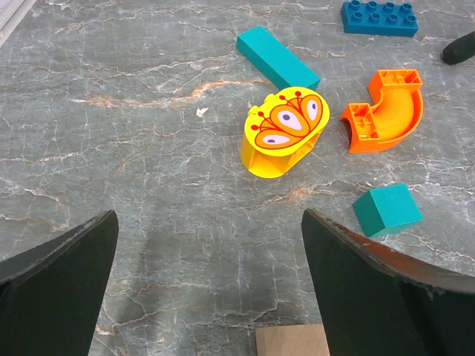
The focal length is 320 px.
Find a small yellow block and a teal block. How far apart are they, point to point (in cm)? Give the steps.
Small yellow block: at (284, 124), depth ≈ 20.6 cm
Teal block: at (385, 208), depth ≈ 19.0 cm
Gap in the image plane ≈ 7.7 cm
Depth gap = 20.6 - 19.0 = 1.6 cm
Distance = sqrt(gap in the image plane^2 + depth gap^2) = sqrt(7.7^2 + 1.6^2) = 7.9 cm
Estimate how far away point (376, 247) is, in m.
0.10
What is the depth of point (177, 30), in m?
0.29
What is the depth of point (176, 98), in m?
0.25
